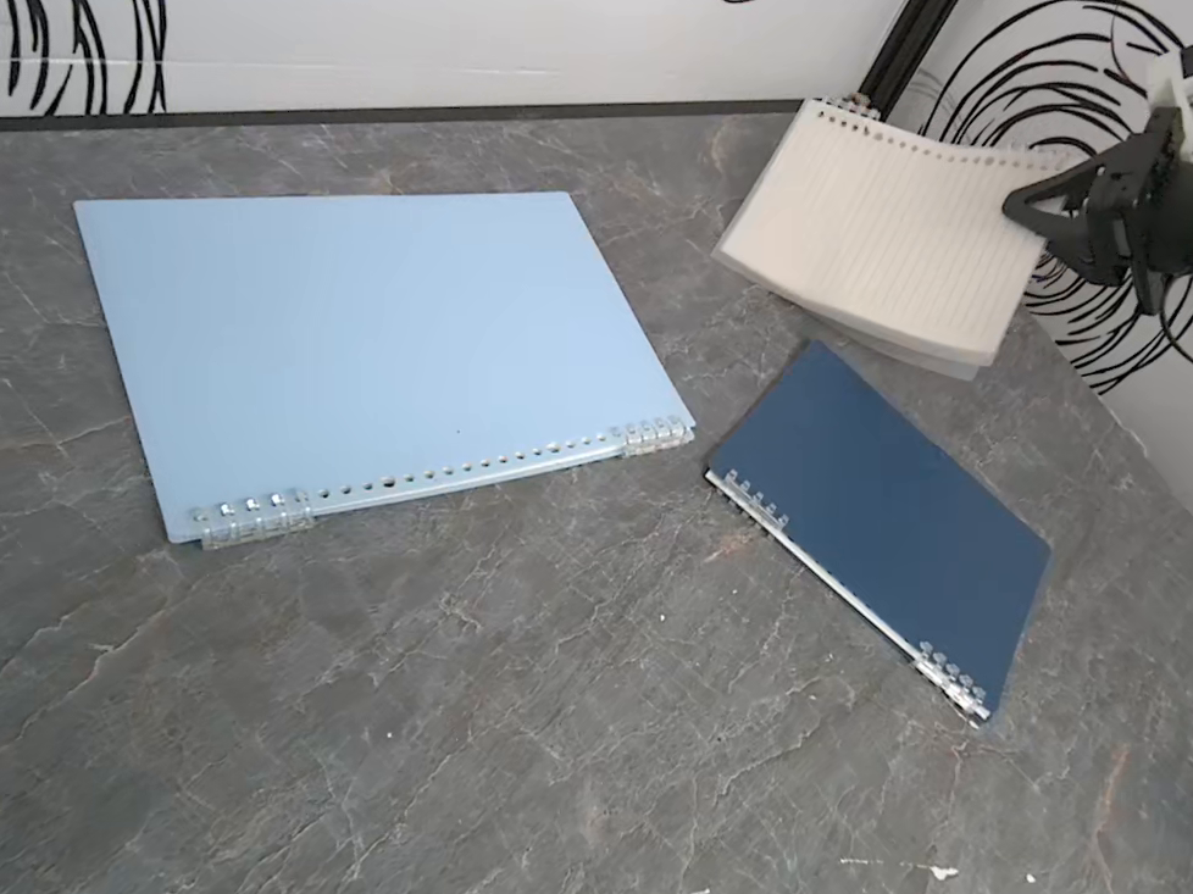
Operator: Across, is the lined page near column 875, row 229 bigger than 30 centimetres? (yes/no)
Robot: No.
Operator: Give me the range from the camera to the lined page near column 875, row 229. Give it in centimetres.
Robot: 59.0 centimetres.
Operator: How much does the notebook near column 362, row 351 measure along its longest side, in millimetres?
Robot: 259 millimetres.
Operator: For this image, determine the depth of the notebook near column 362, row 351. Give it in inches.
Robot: 16.3 inches.
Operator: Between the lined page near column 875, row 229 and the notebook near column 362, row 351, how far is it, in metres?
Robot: 0.361 metres.
